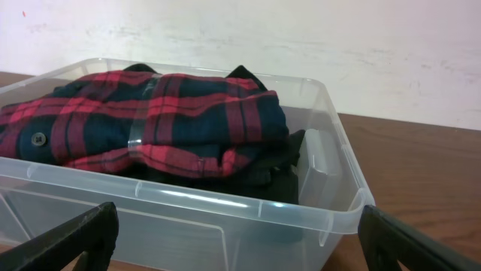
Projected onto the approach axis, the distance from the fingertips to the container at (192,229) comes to 2.6 in.
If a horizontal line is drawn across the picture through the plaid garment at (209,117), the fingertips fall below it.
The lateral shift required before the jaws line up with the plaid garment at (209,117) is 1.1 in to the left.
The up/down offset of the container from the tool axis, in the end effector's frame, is 2.8 in down.
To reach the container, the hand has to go left.
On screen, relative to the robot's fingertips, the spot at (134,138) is higher.
